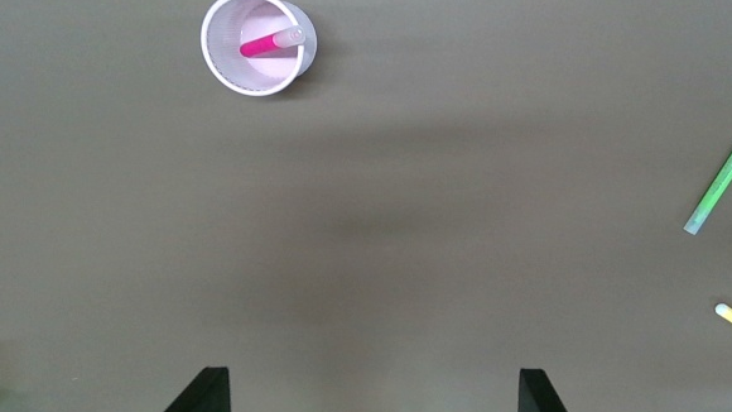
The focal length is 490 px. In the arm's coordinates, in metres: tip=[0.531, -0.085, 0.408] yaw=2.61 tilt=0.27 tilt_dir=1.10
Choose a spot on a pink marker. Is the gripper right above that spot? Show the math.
Pink marker: at (293, 36)
Going straight down, the gripper lands at: (391, 119)
Offset right in the image ≈ -0.078 m
Offset up in the image ≈ 0.098 m
Image right, in the arm's axes = (cos(yaw), sin(yaw)) = (cos(2.61), sin(2.61)) = (-0.862, 0.507)
Image up, in the arm's axes = (-sin(yaw), cos(yaw)) = (-0.507, -0.862)
Move = offset right × image right + offset up × image up = -0.078 × (-0.862, 0.507) + 0.098 × (-0.507, -0.862) = (0.018, -0.124) m
Goal = tip + move = (0.531, -0.085) + (0.018, -0.124) = (0.549, -0.209) m
Length of the move = √(0.018² + (-0.124)²) = 0.125 m
Lined up (within 0.02 m)? 0.125 ≥ 0.02, so no
